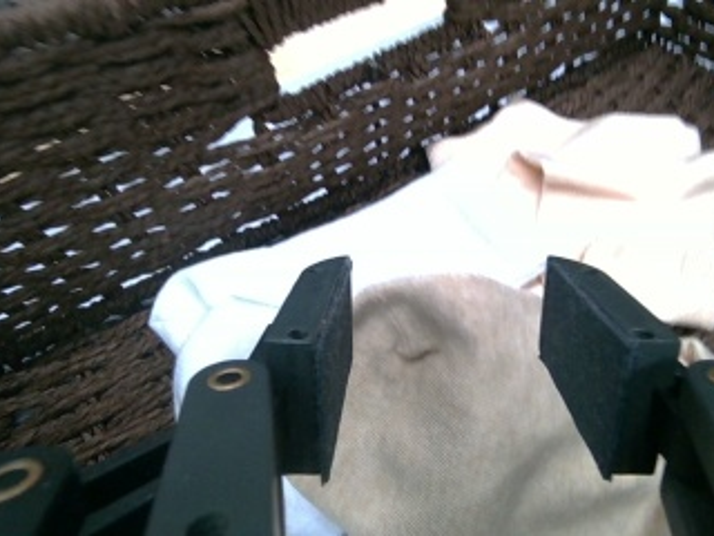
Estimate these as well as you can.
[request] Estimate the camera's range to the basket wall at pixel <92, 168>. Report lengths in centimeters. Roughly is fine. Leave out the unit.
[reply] 16
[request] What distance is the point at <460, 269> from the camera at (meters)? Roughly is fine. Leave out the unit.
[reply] 0.19
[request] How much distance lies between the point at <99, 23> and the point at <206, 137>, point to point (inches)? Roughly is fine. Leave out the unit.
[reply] 2
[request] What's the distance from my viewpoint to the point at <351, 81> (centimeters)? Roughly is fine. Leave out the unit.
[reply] 19
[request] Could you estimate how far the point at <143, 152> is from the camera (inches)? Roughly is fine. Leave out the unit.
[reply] 7
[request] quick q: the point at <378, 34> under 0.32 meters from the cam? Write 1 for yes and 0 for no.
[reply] 1
